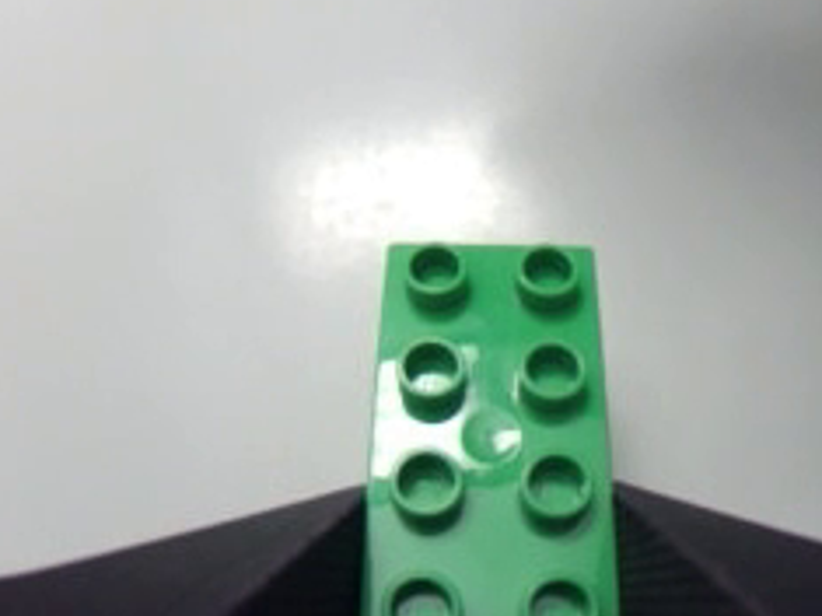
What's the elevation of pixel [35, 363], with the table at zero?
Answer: 0.0in
